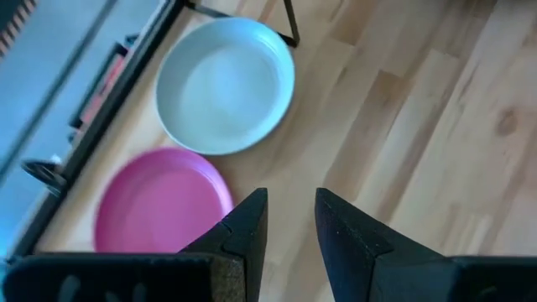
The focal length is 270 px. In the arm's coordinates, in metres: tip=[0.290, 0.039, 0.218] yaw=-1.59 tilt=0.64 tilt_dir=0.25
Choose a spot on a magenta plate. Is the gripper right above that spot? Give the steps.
Magenta plate: pixel (164, 201)
Going straight down, the gripper lands at: (317, 218)
Offset right in the image ≈ -0.202 m
Offset up in the image ≈ 0.023 m
Image right, in the arm's axes = (cos(yaw), sin(yaw)) = (cos(-1.59), sin(-1.59)) = (-0.019, -1.000)
Image up, in the arm's axes = (-sin(yaw), cos(yaw)) = (1.000, -0.019)
Move = offset right * image right + offset up * image up = -0.202 * (-0.019, -1.000) + 0.023 * (1.000, -0.019) = (0.027, 0.202) m
New position = tip + move = (0.290, 0.039) + (0.027, 0.202) = (0.317, 0.241) m
Distance to move = sqrt(0.027^2 + 0.202^2) = 0.204 m
Lined up (within 0.02 m)? 0.204 >= 0.02, so no
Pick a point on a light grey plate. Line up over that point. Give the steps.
Light grey plate: pixel (224, 84)
Going straight down, the gripper lands at: (317, 218)
Offset right in the image ≈ -0.122 m
Offset up in the image ≈ 0.187 m
Image right, in the arm's axes = (cos(yaw), sin(yaw)) = (cos(-1.59), sin(-1.59)) = (-0.019, -1.000)
Image up, in the arm's axes = (-sin(yaw), cos(yaw)) = (1.000, -0.019)
Move = offset right * image right + offset up * image up = -0.122 * (-0.019, -1.000) + 0.187 * (1.000, -0.019) = (0.189, 0.118) m
New position = tip + move = (0.290, 0.039) + (0.189, 0.118) = (0.479, 0.157) m
Distance to move = sqrt(0.189^2 + 0.118^2) = 0.223 m
Lined up before moving (within 0.02 m)? 0.223 >= 0.02, so no
